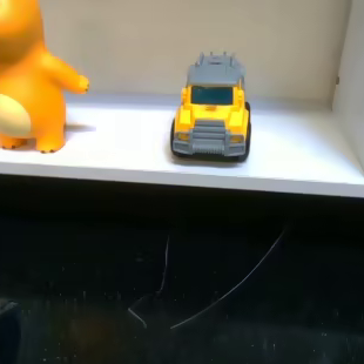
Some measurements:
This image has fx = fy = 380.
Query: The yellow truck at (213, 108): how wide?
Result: approx. 5.3 centimetres
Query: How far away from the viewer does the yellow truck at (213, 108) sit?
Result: approx. 28.8 centimetres
